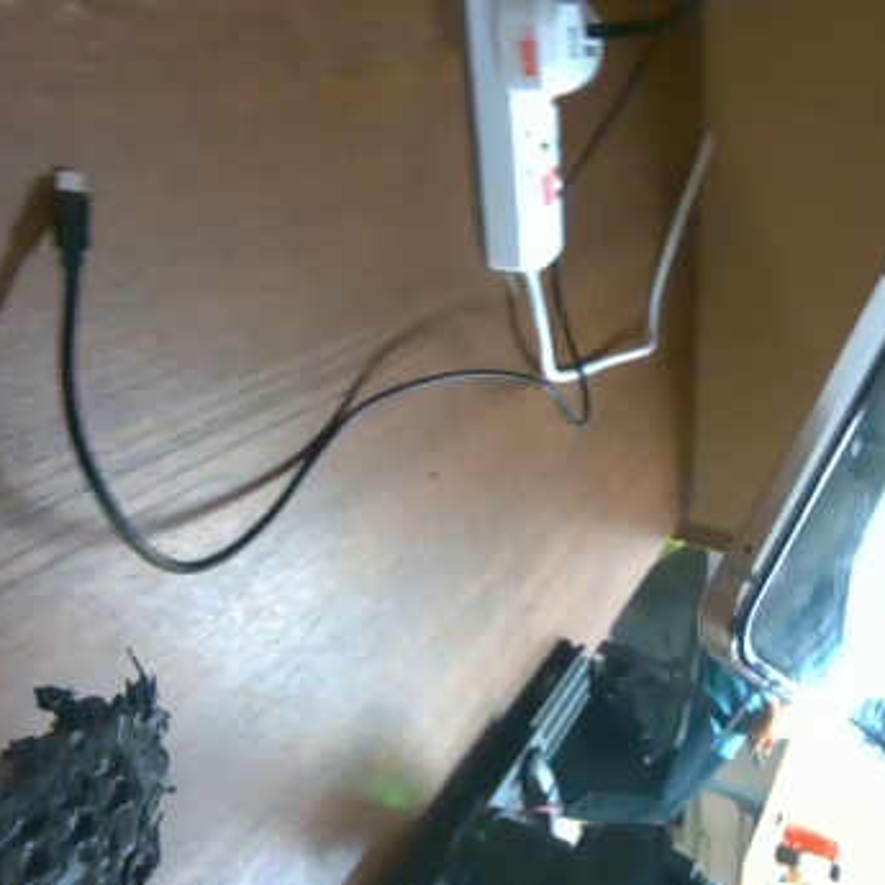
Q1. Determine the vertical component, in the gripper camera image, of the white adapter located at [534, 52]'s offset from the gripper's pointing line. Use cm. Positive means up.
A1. 7.4

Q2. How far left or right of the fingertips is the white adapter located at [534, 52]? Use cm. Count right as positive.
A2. -1.8

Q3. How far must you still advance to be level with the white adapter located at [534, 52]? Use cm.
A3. 40.8

